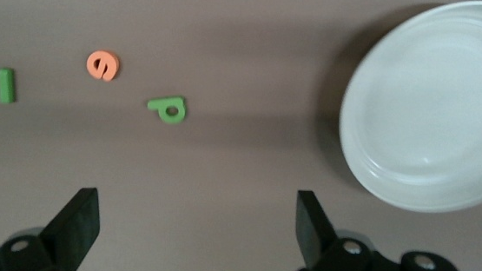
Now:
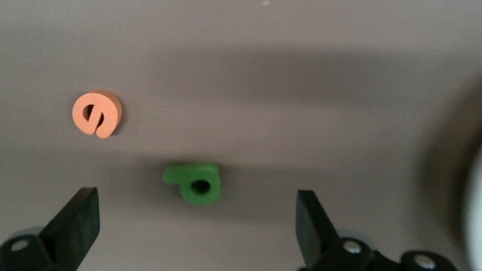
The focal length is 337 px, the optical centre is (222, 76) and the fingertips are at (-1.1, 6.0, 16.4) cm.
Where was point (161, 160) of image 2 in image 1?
[145, 94]
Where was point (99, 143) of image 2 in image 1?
[104, 85]
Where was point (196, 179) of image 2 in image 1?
[169, 106]
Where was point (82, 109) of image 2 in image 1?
[92, 62]
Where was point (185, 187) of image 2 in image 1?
[162, 111]
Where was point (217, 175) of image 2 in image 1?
[182, 103]
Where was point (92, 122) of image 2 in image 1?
[100, 70]
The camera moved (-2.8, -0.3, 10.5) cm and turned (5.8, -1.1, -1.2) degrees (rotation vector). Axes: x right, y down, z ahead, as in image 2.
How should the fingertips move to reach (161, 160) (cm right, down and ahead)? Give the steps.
In image 1: (145, 94)
Lens distortion: small
Corrected for the turn = (145, 94) rotated by (-5.8, 1.1, 1.2) degrees = (150, 127)
Shift in y = 127 − 160 = -33 px
Pixels from centre = 127 − 76 = 51 px
Depth = (focal length × move down − pixels from centre × move ahead) ÷ shift = (337 × (-0.3) − 51 × 10.5) ÷ (-33) = (-101.1 − 535.5) ÷ (-33) = -636.6 ÷ (-33) = 19.3 cm
Right of the camera = (x − centre x) × depth ÷ focal length = (161 − 222) × 19.3 ÷ 337 = -3.5 cm
Down from the camera = (y − centre y) × depth ÷ focal length = (160 − 76) × 19.3 ÷ 337 = 4.8 cm
From the fingertips = (right, down, depth) − fingertips = (-3.5, 4.8, 19.3) − (-1.1, 6.0, 16.4) = (-2.4, -1.2, 2.9) cm
Between the fingers? no
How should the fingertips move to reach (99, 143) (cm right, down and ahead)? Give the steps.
In image 1: (104, 85)
Lens distortion: small
Corrected for the turn = (104, 85) rotated by (-5.8, 1.1, 1.2) degrees = (110, 117)
Shift in y = 117 − 143 = -26 px
Pixels from centre = 117 − 76 = 41 px
Depth = (focal length × move down − pixels from centre × move ahead) ÷ shift = (337 × (-0.3) − 41 × 10.5) ÷ (-26) = (-101.1 − 430.5) ÷ (-26) = -531.6 ÷ (-26) = 20.4 cm
Right of the camera = (x − centre x) × depth ÷ focal length = (99 − 222) × 20.4 ÷ 337 = -7.4 cm
Down from the camera = (y − centre y) × depth ÷ focal length = (143 − 76) × 20.4 ÷ 337 = 4.1 cm
From the fingertips = (right, down, depth) − fingertips = (-7.4, 4.1, 20.4) − (-1.1, 6.0, 16.4) = (-6.3, -1.9, 4.0) cm
Between the fingers? no
